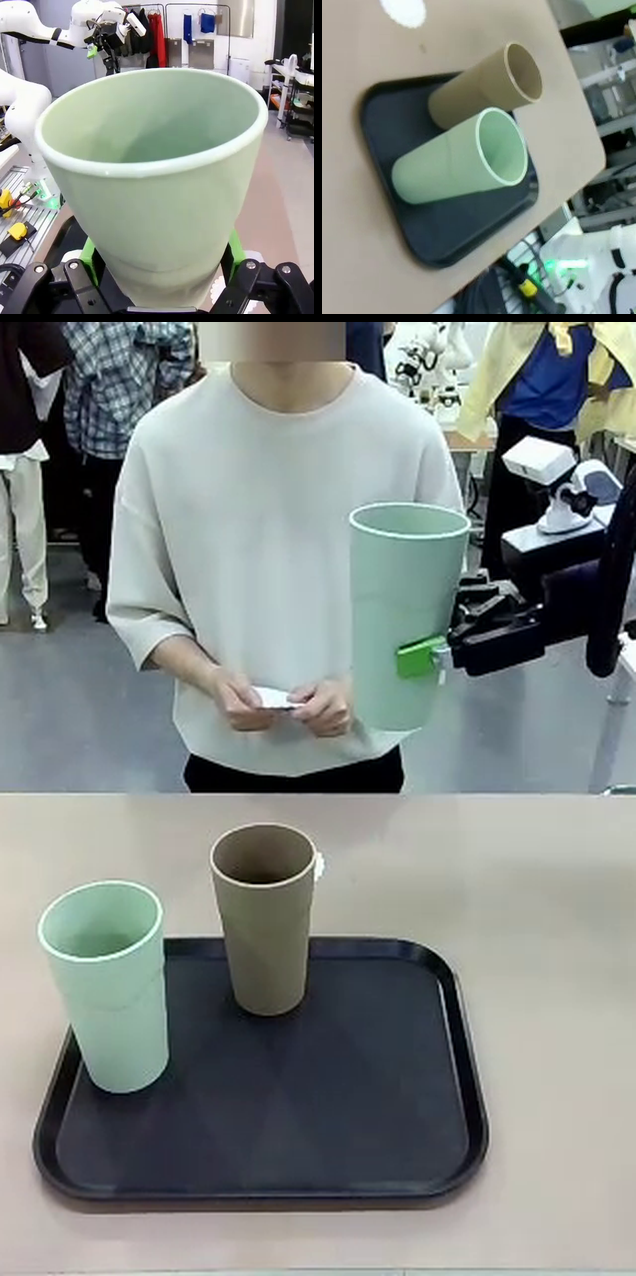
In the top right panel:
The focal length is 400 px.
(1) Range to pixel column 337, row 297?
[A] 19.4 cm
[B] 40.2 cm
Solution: B
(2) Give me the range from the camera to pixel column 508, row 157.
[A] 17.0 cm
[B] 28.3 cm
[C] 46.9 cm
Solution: C
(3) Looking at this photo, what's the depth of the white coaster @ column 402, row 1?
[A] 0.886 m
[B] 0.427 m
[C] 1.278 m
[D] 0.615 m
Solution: D
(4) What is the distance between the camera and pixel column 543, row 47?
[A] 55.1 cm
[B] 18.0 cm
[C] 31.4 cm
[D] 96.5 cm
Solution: D
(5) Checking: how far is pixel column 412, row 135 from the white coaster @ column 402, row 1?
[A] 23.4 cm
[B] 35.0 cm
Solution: A
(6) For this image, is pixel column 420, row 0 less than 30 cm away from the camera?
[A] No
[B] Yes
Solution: A
